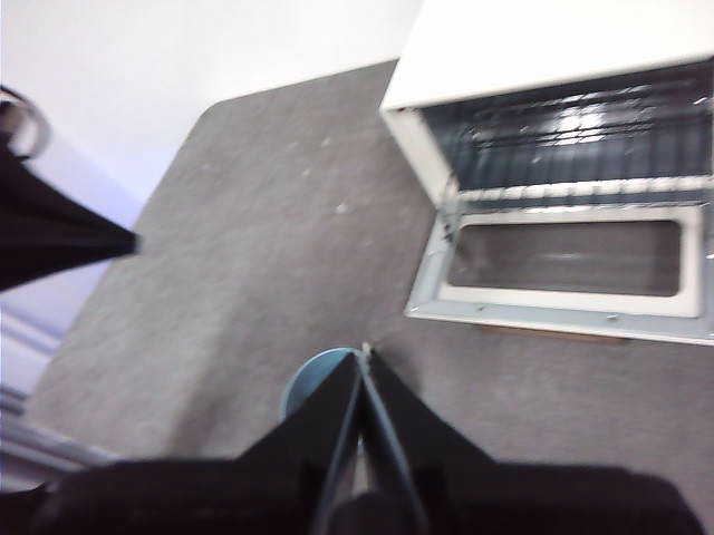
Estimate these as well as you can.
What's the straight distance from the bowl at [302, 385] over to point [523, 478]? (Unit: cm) 51.7 centimeters.
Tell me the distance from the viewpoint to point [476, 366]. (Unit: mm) 525 millimeters.
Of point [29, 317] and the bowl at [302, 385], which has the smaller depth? The bowl at [302, 385].
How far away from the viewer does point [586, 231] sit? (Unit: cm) 55.1 centimeters.
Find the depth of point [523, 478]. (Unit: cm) 5.6 centimeters.
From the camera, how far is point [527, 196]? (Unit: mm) 561 millimeters.
